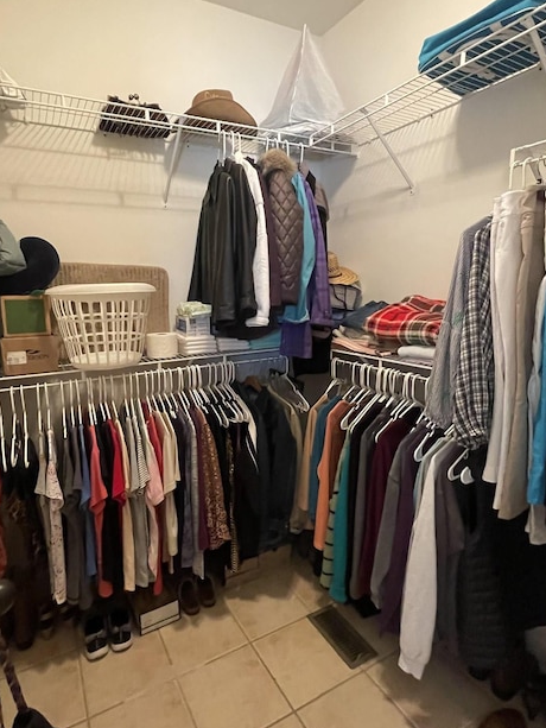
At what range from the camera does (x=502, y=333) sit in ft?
3.57

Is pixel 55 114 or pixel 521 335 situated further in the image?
pixel 55 114

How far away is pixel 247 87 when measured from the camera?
2.05m

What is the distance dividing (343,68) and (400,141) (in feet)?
2.00

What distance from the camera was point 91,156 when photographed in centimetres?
171

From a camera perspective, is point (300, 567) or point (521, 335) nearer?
point (521, 335)

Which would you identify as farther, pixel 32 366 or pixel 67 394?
pixel 67 394

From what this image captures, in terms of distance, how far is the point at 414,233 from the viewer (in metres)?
1.87

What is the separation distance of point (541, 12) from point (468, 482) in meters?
1.32

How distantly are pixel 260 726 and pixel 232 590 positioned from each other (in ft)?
1.92

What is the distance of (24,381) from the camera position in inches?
60.9

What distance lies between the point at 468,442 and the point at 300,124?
1475 mm

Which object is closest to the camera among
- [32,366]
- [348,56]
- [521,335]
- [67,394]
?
[521,335]

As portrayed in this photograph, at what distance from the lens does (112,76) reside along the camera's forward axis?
66.9 inches

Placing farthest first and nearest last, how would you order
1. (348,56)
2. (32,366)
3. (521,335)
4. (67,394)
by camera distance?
(348,56) → (67,394) → (32,366) → (521,335)

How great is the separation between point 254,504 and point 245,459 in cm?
19

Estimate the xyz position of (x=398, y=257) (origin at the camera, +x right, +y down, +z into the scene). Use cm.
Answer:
(57, -50, 195)

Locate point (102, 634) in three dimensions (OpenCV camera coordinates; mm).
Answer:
(-682, 1070, 1631)

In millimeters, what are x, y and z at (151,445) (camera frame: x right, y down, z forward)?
(-467, 308, 1550)

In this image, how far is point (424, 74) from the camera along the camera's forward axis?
1.40 metres

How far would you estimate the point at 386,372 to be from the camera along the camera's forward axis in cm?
165

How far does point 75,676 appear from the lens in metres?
1.53

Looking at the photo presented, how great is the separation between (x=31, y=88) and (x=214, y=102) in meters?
0.68
